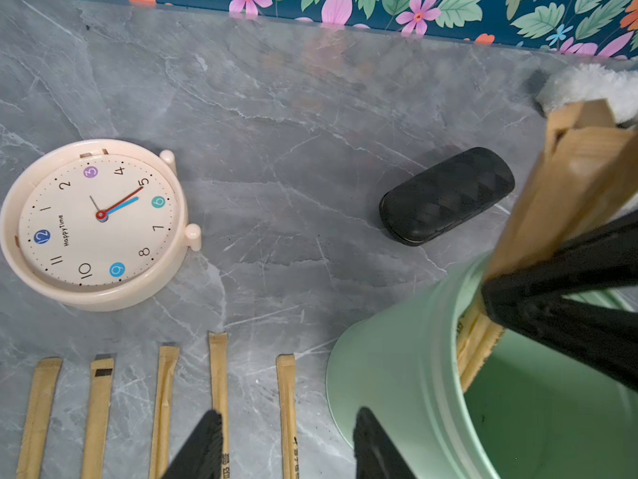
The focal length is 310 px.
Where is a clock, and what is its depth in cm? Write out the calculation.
Location: (97, 233)
Edges: (67, 145), (125, 307)
Size in the image = √((125 - 67)² + (307 - 145)²) = 172 px
Real size ≈ 12.9 cm
Depth = focal length · real size / size in the image = 310 · 12.9 / 172 = 23.2 cm
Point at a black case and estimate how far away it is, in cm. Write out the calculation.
Location: (465, 184)
Edges: (431, 167), (460, 223)
Size in the image = √((460 - 431)² + (223 - 167)²) = 63 px
Real size ≈ 5.8 cm
Depth = focal length · real size / size in the image = 310 · 5.8 / 63 = 28.5 cm
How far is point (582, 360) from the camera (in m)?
0.093
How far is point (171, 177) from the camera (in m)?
0.252
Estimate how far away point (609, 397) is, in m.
0.143
